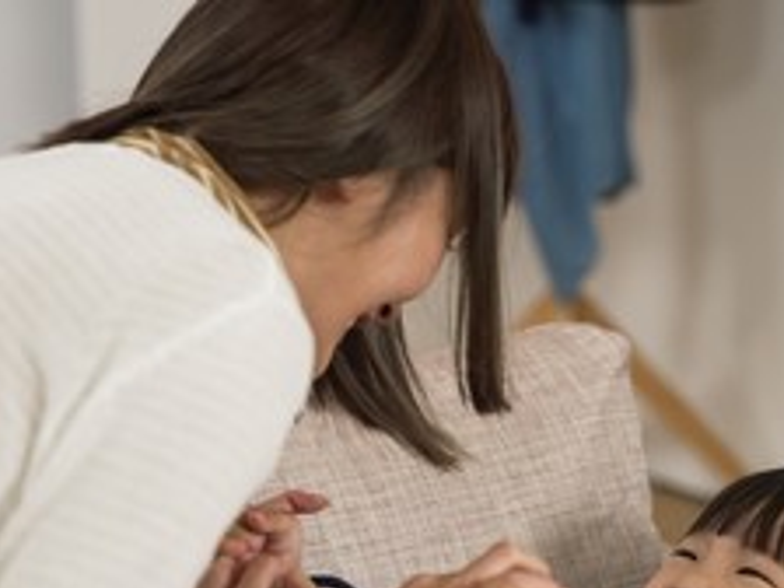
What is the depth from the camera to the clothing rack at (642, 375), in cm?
563.6
